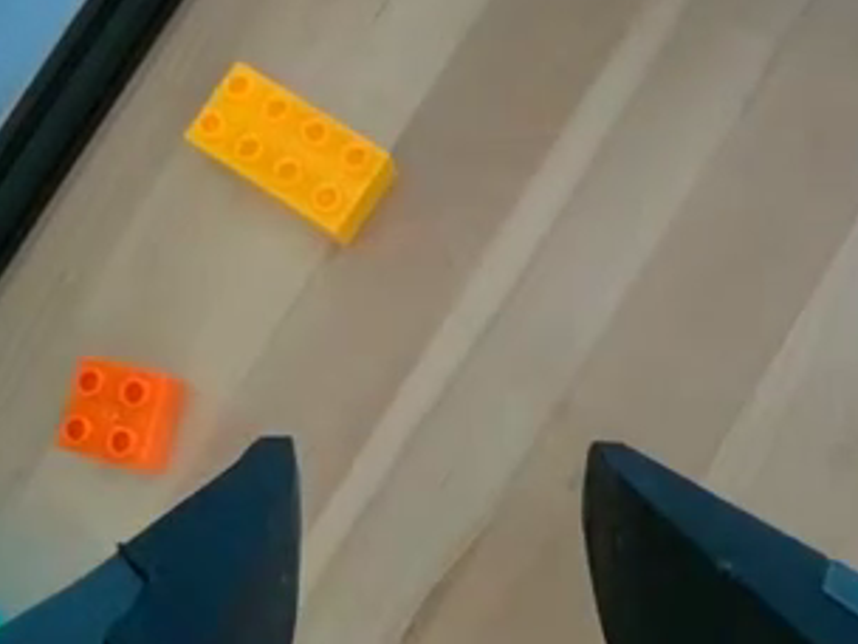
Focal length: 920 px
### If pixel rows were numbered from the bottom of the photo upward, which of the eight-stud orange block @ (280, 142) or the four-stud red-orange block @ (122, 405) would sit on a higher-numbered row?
the eight-stud orange block

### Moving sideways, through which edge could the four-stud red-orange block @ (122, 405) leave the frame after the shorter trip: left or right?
left

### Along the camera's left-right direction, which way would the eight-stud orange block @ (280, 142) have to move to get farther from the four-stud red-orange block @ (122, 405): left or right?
right

